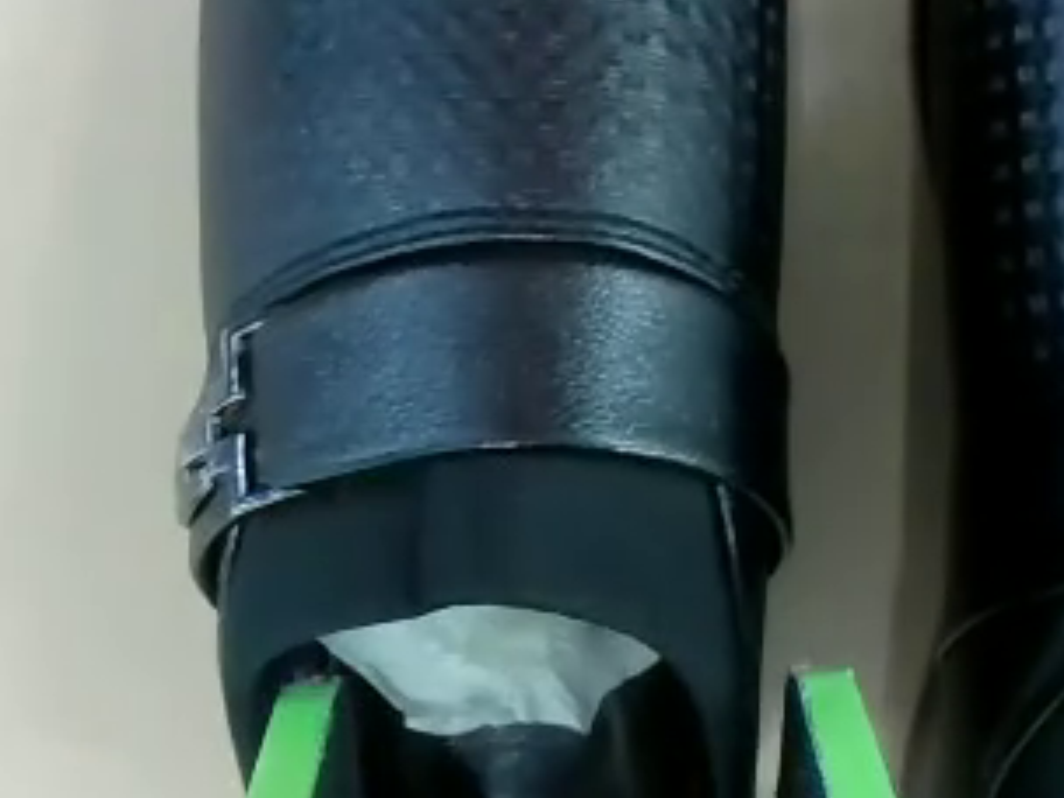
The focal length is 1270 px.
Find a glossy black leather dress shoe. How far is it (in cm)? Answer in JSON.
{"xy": [488, 442], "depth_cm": 13.1}
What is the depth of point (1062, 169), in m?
0.15
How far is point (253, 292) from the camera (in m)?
0.15
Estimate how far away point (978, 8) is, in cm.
16.9
